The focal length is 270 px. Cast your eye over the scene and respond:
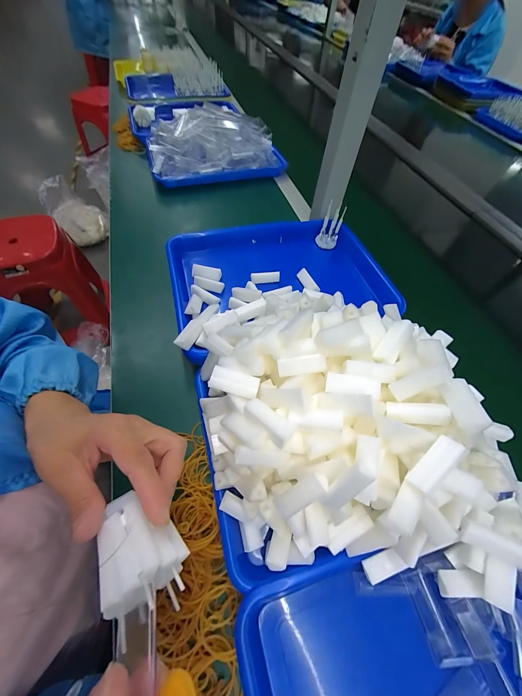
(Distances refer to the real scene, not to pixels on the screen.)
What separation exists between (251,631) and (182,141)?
0.874 meters

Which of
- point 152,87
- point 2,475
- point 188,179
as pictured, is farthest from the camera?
point 152,87

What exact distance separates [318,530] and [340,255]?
43.2 centimetres

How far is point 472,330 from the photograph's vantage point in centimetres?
143.9

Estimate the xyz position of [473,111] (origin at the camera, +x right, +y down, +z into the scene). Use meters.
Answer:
(0.883, -0.982, 1.100)

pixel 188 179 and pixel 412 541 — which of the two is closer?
pixel 412 541

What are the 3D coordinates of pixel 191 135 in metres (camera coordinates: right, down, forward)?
(-0.170, -0.522, 0.652)

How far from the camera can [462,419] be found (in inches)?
8.05

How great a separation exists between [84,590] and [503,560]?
0.381 meters

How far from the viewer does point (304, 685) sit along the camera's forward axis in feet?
0.757

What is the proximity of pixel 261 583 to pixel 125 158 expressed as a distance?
38.54 inches

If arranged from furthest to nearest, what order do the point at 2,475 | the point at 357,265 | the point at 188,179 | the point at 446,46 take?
the point at 446,46 → the point at 188,179 → the point at 357,265 → the point at 2,475

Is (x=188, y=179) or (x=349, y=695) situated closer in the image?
(x=349, y=695)

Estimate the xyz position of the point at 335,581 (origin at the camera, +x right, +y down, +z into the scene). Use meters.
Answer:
(0.072, 0.226, 0.256)

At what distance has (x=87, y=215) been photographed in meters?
1.575

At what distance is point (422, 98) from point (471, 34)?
0.467 meters

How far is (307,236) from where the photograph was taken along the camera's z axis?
1.670 ft

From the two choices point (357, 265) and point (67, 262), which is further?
point (67, 262)

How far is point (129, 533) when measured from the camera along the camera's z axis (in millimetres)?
165

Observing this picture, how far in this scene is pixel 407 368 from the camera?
9.39 inches

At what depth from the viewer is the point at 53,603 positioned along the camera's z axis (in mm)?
220

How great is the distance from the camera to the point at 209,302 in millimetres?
400

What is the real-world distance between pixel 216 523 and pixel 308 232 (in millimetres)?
483
